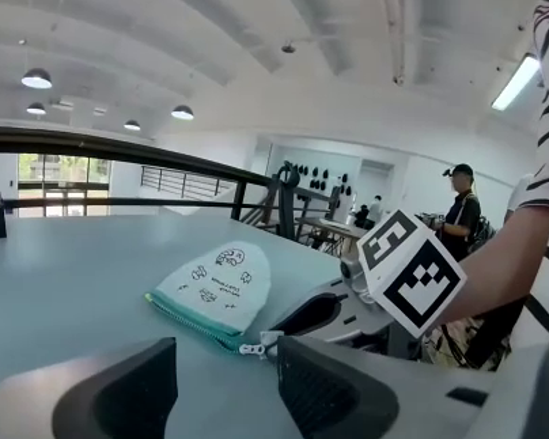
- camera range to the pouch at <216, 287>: 0.9 ft
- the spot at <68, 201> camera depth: 1.7 ft
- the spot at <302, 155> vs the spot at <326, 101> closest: the spot at <326, 101>
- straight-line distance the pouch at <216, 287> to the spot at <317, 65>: 16.2 ft
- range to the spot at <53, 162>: 11.7 ft
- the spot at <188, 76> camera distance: 14.5 ft
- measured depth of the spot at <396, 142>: 12.0 ft
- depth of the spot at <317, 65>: 12.6 ft
